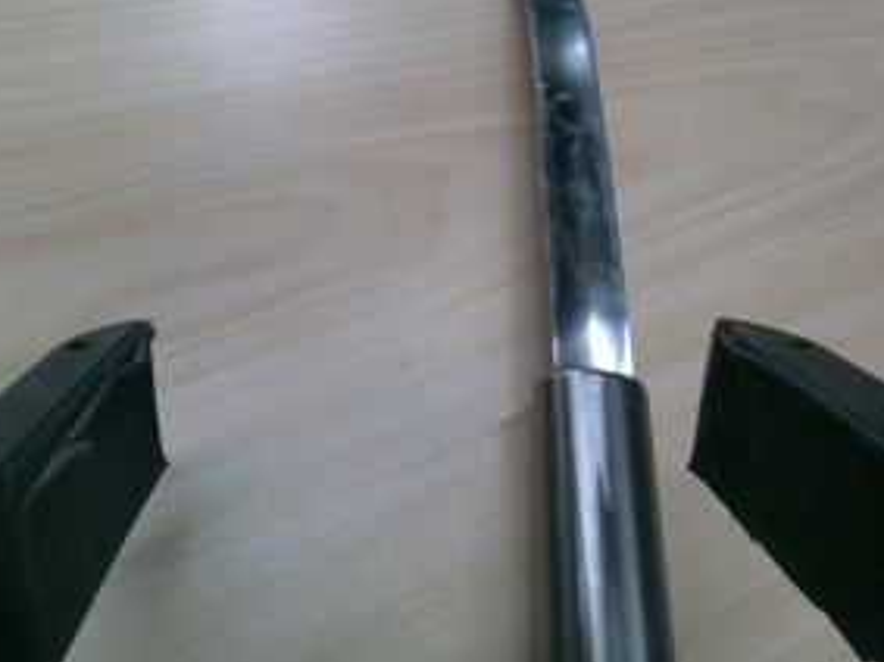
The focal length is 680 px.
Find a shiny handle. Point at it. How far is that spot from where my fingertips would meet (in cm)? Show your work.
Where the fingertips would meet: at (420, 357), depth ≈ 11.4 cm
Shiny handle: at (604, 638), depth ≈ 11.1 cm
Ahead = object depth − fingertip depth = 11.1 − 11.4 = -0.3 cm
Right of the fingertips ≈ 3.0 cm
Down from the fingertips ≈ 4.6 cm
Distance = √(ahead² + right² + down²) = √((-0.3)² + 3.0² + 4.6²) = 5.5 cm
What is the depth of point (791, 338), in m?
0.09
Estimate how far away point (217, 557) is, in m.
0.12
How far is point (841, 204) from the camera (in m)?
0.18
